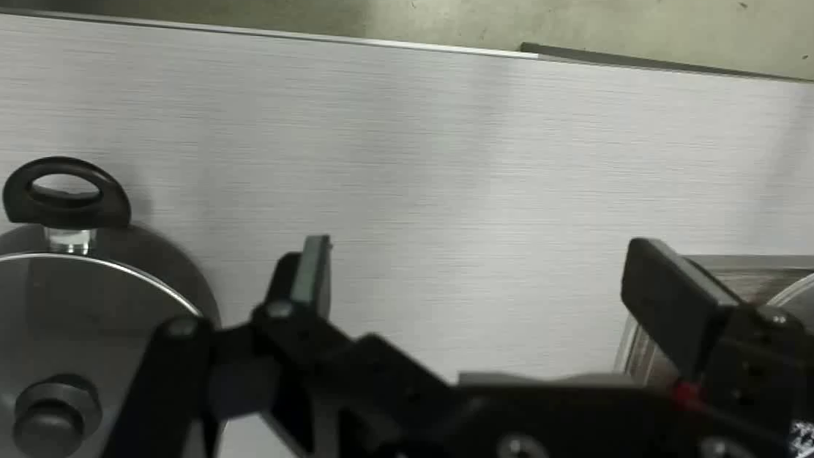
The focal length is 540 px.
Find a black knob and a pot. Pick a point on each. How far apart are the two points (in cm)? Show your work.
Black knob: pixel (49, 423), depth ≈ 37.1 cm
Pot: pixel (30, 328), depth ≈ 41.3 cm
Gap across the image ≈ 6.9 cm
Depth gap = 41.3 − 37.1 = 4.2 cm
Total distance = √(gap across the image² + depth gap²) = √(6.9² + 4.2²) = 8.1 cm
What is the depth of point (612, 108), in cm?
56.5
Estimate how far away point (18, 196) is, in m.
0.39
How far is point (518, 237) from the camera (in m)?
0.59
